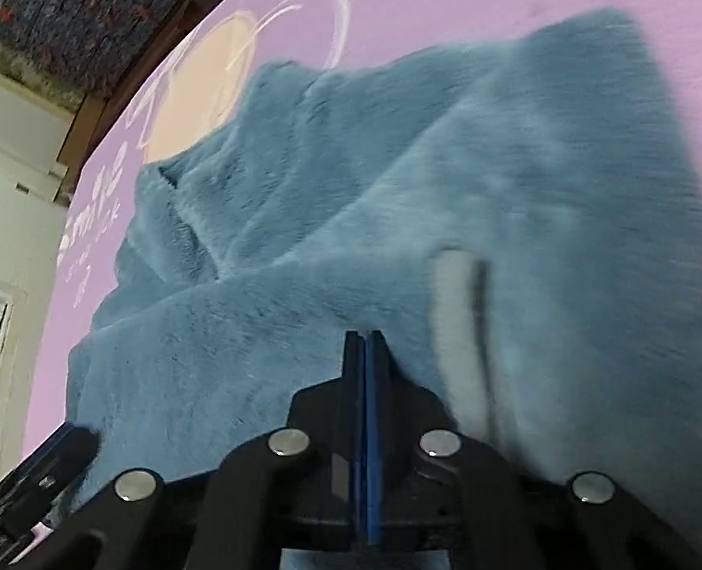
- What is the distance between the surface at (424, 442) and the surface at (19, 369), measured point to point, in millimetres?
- My estimate is 1385 mm.
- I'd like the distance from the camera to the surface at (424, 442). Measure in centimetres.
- About 8.2 cm.
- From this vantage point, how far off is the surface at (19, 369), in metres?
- Approximately 1.093 m.
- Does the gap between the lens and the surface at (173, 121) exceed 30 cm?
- Yes.
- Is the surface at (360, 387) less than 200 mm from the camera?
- Yes.
